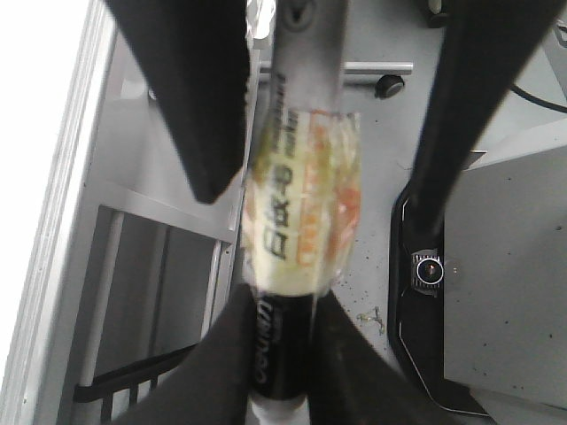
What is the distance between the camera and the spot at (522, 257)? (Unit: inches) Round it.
22

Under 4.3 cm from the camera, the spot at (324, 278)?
No

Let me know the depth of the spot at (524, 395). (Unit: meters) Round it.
0.53

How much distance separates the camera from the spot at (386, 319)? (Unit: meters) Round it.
0.95

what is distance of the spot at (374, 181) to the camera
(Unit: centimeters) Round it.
103

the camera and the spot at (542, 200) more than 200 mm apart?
Yes

